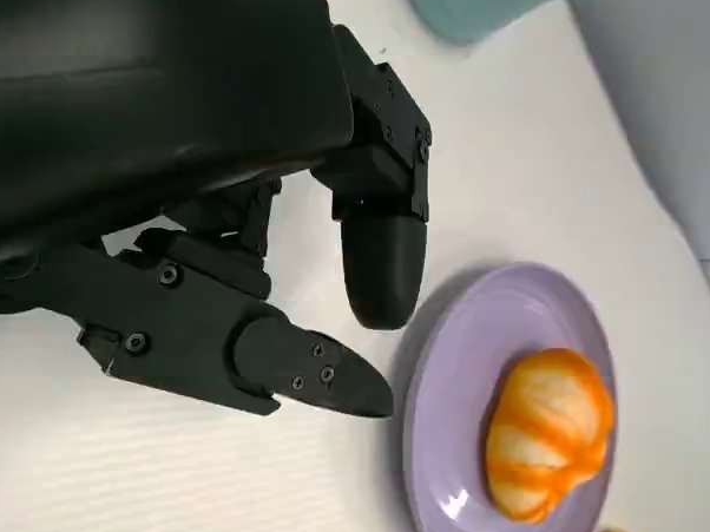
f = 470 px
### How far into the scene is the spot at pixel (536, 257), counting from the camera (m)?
Approx. 0.325 m

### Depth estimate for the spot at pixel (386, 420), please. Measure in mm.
Approx. 244 mm

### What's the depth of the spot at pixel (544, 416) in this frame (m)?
Approx. 0.246 m

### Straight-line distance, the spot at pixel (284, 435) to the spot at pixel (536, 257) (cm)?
Approx. 21.2 cm

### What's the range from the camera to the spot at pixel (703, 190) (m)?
Approx. 0.420 m

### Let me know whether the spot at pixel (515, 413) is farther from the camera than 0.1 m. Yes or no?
Yes

